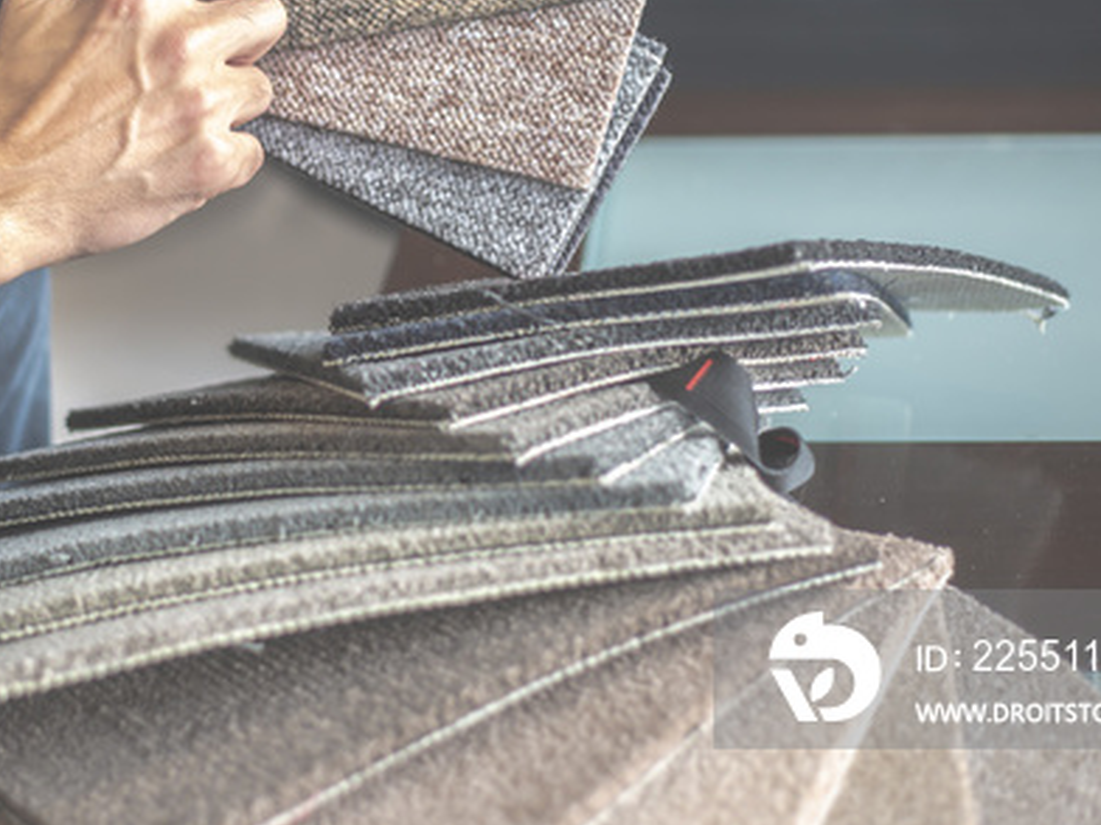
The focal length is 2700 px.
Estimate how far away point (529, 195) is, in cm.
100.3
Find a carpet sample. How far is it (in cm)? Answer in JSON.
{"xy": [327, 599], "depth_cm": 84.6}
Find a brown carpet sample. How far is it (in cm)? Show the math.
Pixel: (478, 82)
Edge pixels: (271, 108), (622, 65)
Size in pixels = √((622 − 271)² + (108 − 65)²) = 354 px
Physical size ≈ 13.3 cm
Distance = focal length × physical size / size in pixels = 2700 × 13.3 / 354 = 101.4 cm
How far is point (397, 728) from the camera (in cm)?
82.1
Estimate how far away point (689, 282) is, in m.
0.936
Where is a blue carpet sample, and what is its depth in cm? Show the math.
Pixel: (473, 189)
Edge pixels: (271, 155), (613, 172)
Size in pixels = √((613 − 271)² + (172 − 155)²) = 342 px
Physical size ≈ 12.8 cm
Distance = focal length × physical size / size in pixels = 2700 × 12.8 / 342 = 101.1 cm
